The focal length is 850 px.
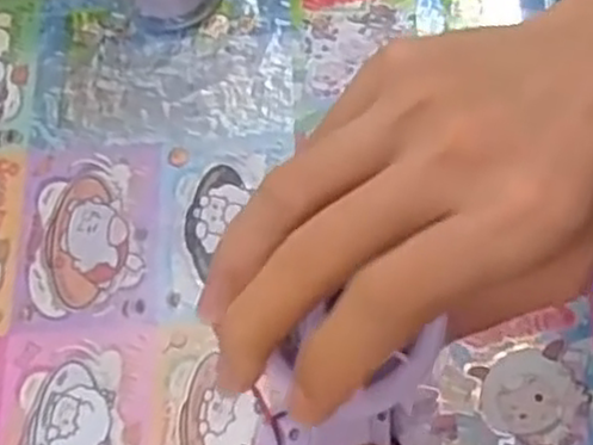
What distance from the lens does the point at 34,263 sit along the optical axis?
0.414 meters

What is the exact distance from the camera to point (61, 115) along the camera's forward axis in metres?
0.440

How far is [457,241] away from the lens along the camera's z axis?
0.656 feet

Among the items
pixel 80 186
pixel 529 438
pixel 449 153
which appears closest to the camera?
pixel 449 153

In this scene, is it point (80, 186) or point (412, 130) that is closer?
point (412, 130)

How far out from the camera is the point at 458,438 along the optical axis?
1.205ft

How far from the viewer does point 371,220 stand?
0.212 m

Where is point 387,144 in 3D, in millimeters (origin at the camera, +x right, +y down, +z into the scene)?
(24, -21, 220)

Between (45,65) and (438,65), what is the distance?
278 mm

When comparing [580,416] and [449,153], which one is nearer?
[449,153]

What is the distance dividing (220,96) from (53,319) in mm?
133

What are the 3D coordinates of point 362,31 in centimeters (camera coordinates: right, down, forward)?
(3.4, -10.0, 43.5)

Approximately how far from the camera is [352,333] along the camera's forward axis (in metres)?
0.194

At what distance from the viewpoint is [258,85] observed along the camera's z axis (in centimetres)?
43.3

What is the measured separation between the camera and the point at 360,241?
21.3 cm

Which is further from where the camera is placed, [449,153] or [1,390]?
[1,390]

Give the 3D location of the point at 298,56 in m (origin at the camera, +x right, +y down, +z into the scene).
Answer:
(0.002, -0.086, 0.436)

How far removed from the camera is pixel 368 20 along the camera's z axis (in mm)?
437

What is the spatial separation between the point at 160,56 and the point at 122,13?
3.4 cm

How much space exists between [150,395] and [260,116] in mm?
143

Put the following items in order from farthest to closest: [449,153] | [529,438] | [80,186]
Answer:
[80,186] > [529,438] > [449,153]

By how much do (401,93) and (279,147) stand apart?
0.197m

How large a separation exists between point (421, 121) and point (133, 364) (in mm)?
224
